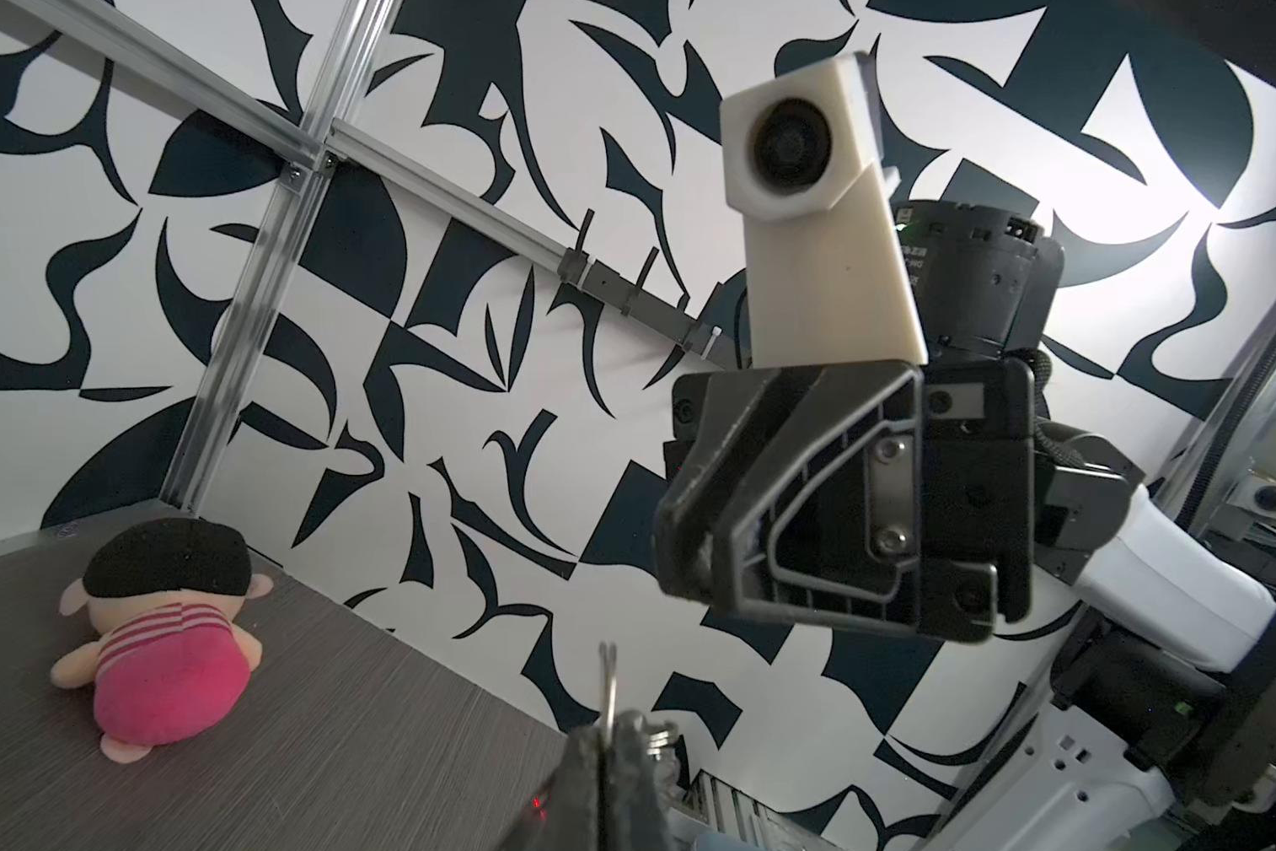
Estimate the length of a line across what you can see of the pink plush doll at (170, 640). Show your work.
True size: about 17.0 cm
Edges: (102, 547), (224, 715)
Size in pixels = sqrt((224 - 102)^2 + (715 - 547)^2) = 208 px
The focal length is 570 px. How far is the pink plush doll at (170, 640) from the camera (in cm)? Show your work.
Distance = focal length * true size / size in pixels = 570 * 17.0 / 208 = 46.6 cm
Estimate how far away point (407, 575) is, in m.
0.715
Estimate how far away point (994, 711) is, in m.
0.678
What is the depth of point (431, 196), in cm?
63.9
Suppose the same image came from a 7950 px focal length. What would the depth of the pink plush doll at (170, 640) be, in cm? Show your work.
Distance = focal length * true size / size in pixels = 7950 * 17.0 / 208 = 649.8 cm
